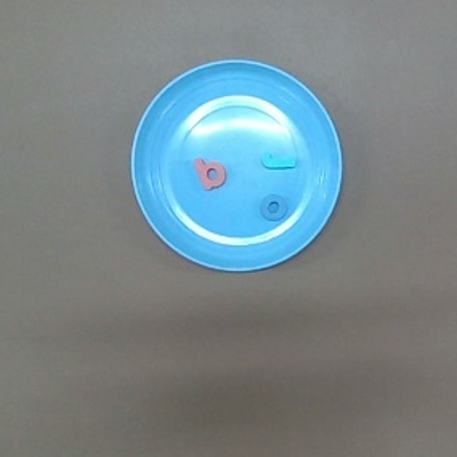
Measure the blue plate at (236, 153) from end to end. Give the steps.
True size ≈ 19.7 cm
Opposite edges: (236, 60), (236, 270)
Apparent size = 270 - 60 = 210 px
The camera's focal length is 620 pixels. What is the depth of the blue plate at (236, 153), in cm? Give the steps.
Depth = focal length × true size / apparent size = 620 × 19.7 / 210 = 58.2 cm
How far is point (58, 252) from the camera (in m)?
0.61
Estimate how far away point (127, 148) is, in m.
0.60
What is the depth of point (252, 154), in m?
0.60
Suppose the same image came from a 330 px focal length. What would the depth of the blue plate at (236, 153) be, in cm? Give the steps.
Depth = focal length × true size / apparent size = 330 × 19.7 / 210 = 31.0 cm
